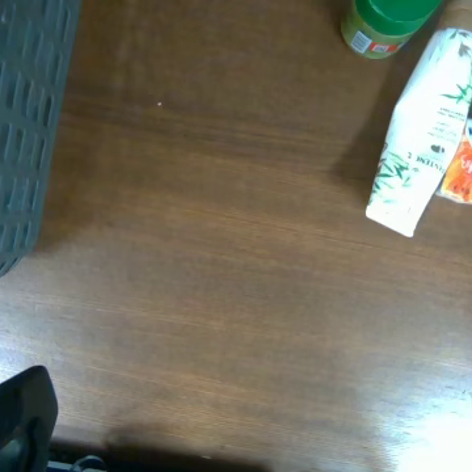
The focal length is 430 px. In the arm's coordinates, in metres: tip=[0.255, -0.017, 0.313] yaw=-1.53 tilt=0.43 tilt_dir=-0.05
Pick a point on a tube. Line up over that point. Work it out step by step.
Tube: pixel (434, 102)
Where the gripper would land: (253, 263)
Error right in the image: about 0.163 m
Error up in the image: about 0.150 m
Image right, in the arm's axes = (cos(yaw), sin(yaw)) = (cos(-1.53), sin(-1.53)) = (0.041, -0.999)
Image up, in the arm's axes = (-sin(yaw), cos(yaw)) = (0.999, 0.041)
Move = error right * image right + error up * image up = 0.163 * (0.041, -0.999) + 0.150 * (0.999, 0.041) = (0.157, -0.157) m
Target = tip + move = (0.255, -0.017) + (0.157, -0.157) = (0.412, -0.174) m
Distance to move = sqrt(0.157^2 + (-0.157)^2) = 0.222 m
Already lined up (within 0.02 m)? 0.222 >= 0.02, so no
